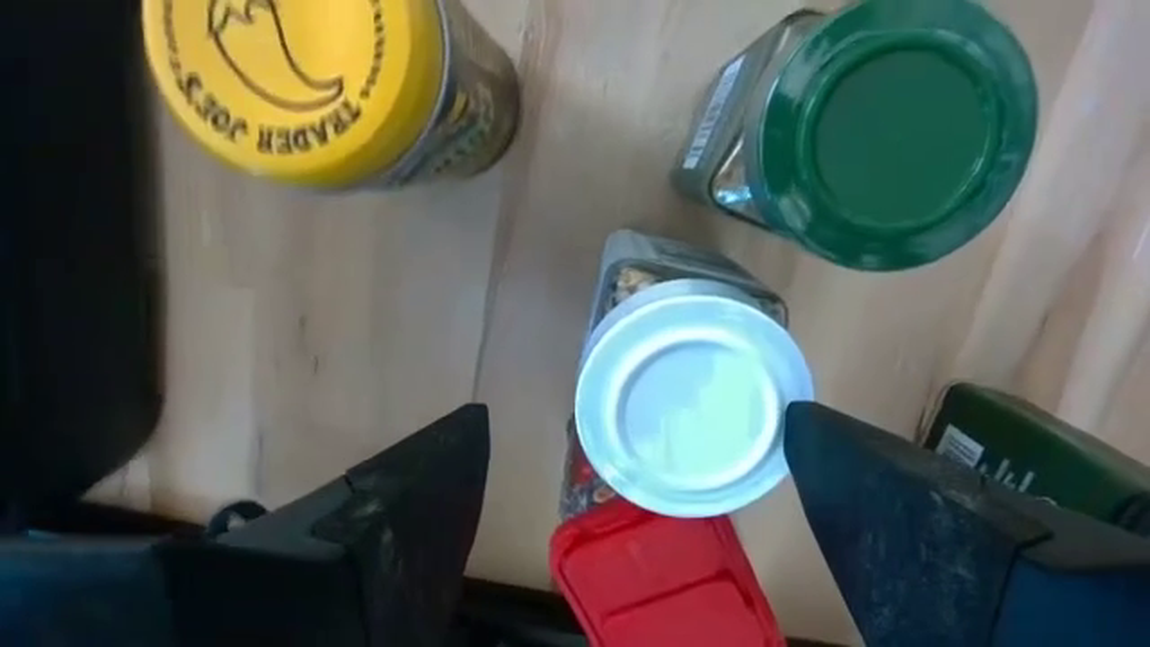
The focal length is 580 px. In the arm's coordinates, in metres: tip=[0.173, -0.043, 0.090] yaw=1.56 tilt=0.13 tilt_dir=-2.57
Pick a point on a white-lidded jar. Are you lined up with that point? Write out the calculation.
White-lidded jar: at (692, 399)
Going straight down, the gripper lands at: (632, 431)
Gap right in the image ~ 0.010 m
Gap up in the image ~ 0.009 m
Image right, in the arm's axes = (cos(yaw), sin(yaw)) = (cos(1.56), sin(1.56)) = (0.011, 1.000)
Image up, in the arm's axes = (-sin(yaw), cos(yaw)) = (-1.000, 0.011)
Move = gap right * image right + gap up * image up = 0.010 * (0.011, 1.000) + 0.009 * (-1.000, 0.011) = (-0.009, 0.010) m
Goal = tip + move = (0.173, -0.043) + (-0.009, 0.010) = (0.164, -0.033) m
Length of the move = sqrt((-0.009)**2 + 0.010**2) = 0.013 m
Lined up (within 0.02 m)? 0.013 < 0.02, so yes
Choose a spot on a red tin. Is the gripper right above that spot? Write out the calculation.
Red tin: at (665, 576)
Going straight down, the gripper lands at: (632, 431)
Gap right in the image ~ 0.008 m
Gap up in the image ~ -0.041 m
Image right, in the arm's axes = (cos(yaw), sin(yaw)) = (cos(1.56), sin(1.56)) = (0.011, 1.000)
Image up, in the arm's axes = (-sin(yaw), cos(yaw)) = (-1.000, 0.011)
Move = gap right * image right + gap up * image up = 0.008 * (0.011, 1.000) + (-0.041) * (-1.000, 0.011) = (0.041, 0.008) m
Goal = tip + move = (0.173, -0.043) + (0.041, 0.008) = (0.214, -0.035) m
Length of the move = sqrt(0.041**2 + 0.008**2) = 0.042 m
Lined up (within 0.02 m)? 0.042 >= 0.02, so no
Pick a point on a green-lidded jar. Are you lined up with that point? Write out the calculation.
Green-lidded jar: at (893, 124)
Going straight down, the gripper lands at: (632, 431)
Gap right in the image ~ 0.038 m
Gap up in the image ~ 0.053 m
Image right, in the arm's axes = (cos(yaw), sin(yaw)) = (cos(1.56), sin(1.56)) = (0.011, 1.000)
Image up, in the arm's axes = (-sin(yaw), cos(yaw)) = (-1.000, 0.011)
Move = gap right * image right + gap up * image up = 0.038 * (0.011, 1.000) + 0.053 * (-1.000, 0.011) = (-0.053, 0.039) m
Goal = tip + move = (0.173, -0.043) + (-0.053, 0.039) = (0.120, -0.004) m
Length of the move = sqrt((-0.053)**2 + 0.039**2) = 0.066 m
Lined up (within 0.02 m)? 0.066 >= 0.02, so no
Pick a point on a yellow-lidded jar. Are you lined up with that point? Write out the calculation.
Yellow-lidded jar: at (295, 81)
Going straight down, the gripper lands at: (632, 431)
Gap right in the image ~ -0.051 m
Gap up in the image ~ 0.060 m
Image right, in the arm's axes = (cos(yaw), sin(yaw)) = (cos(1.56), sin(1.56)) = (0.011, 1.000)
Image up, in the arm's axes = (-sin(yaw), cos(yaw)) = (-1.000, 0.011)
Move = gap right * image right + gap up * image up = -0.051 * (0.011, 1.000) + 0.060 * (-1.000, 0.011) = (-0.061, -0.050) m
Goal = tip + move = (0.173, -0.043) + (-0.061, -0.050) = (0.112, -0.093) m
Length of the move = sqrt((-0.061)**2 + (-0.050)**2) = 0.079 m
Lined up (within 0.02 m)? 0.079 >= 0.02, so no
